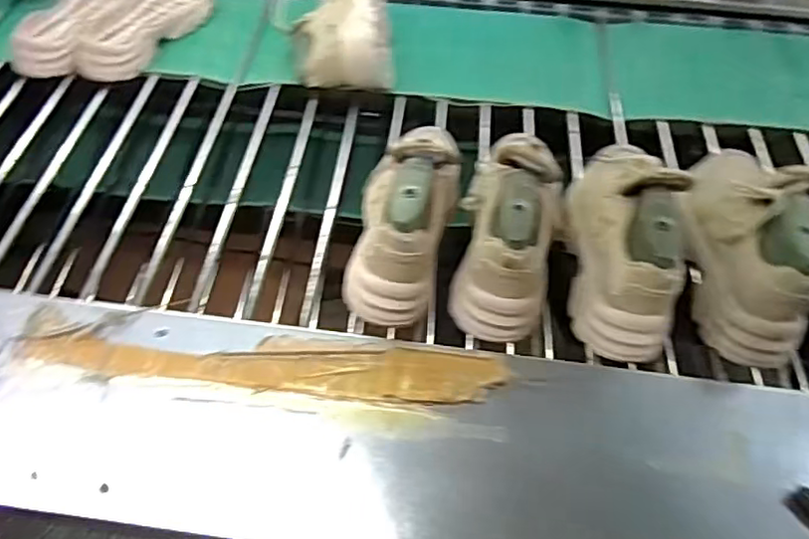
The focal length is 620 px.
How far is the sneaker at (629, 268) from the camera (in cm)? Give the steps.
Opposite edges: (629, 144), (619, 362)
Physical size across the line of sight ≈ 26.3 cm
Apparent size = sqrt((629 - 619)^2 + (362 - 144)^2) = 218 px
Distance = focal length * physical size / apparent size = 620 * 26.3 / 218 = 74.8 cm
